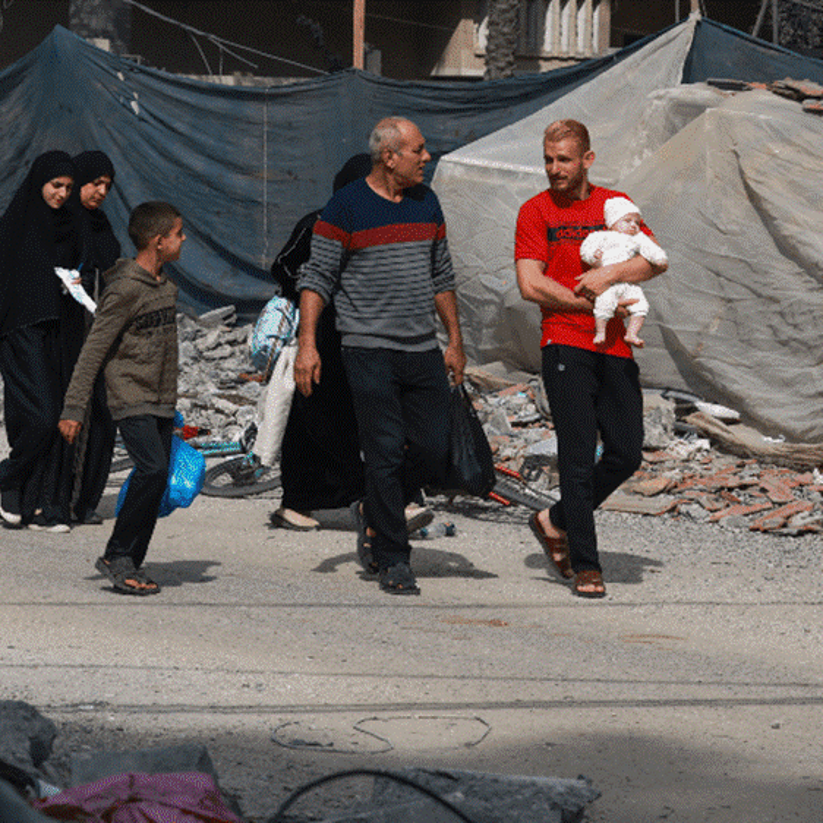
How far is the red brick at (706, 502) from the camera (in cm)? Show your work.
Edge pixels: (683, 493), (729, 503)
Physical size ~ 25.7 cm
Size in the image = sqrt((729 - 683)**2 + (503 - 493)**2) = 47 px
Focal length ~ 3280 px
Distance from the camera = focal length * physical size / size in the image = 3280 * 25.7 / 47 = 1793.5 cm
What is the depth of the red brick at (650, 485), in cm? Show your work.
Edge pixels: (629, 490), (676, 481)
Physical size ~ 27.0 cm
Size in the image = sqrt((676 - 629)**2 + (490 - 481)**2) = 48 px
Distance from the camera = focal length * physical size / size in the image = 3280 * 27.0 / 48 = 1845.0 cm
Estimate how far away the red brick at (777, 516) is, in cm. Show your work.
Edge pixels: (750, 530), (810, 502)
Physical size ~ 34.8 cm
Size in the image = sqrt((810 - 750)**2 + (530 - 502)**2) = 66 px
Distance from the camera = focal length * physical size / size in the image = 3280 * 34.8 / 66 = 1729.5 cm
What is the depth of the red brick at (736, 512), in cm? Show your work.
Edge pixels: (708, 517), (772, 502)
Physical size ~ 35.1 cm
Size in the image = sqrt((772 - 708)**2 + (517 - 502)**2) = 66 px
Distance from the camera = focal length * physical size / size in the image = 3280 * 35.1 / 66 = 1744.4 cm
